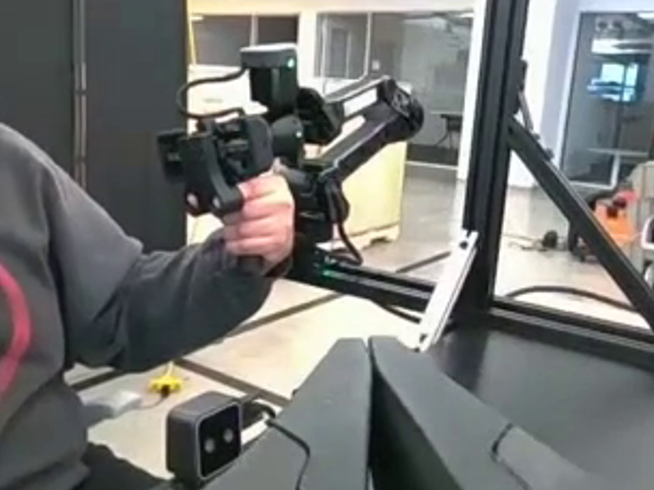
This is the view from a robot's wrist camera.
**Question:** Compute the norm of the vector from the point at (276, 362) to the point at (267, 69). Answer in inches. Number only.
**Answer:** 84.9

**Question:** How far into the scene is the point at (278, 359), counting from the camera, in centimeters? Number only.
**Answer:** 281.0

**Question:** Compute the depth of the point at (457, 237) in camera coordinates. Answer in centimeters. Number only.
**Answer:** 79.7

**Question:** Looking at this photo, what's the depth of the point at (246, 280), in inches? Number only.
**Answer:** 28.4

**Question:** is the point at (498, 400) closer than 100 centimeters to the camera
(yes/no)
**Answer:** yes

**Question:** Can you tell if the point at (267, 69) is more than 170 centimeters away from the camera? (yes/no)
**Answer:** no

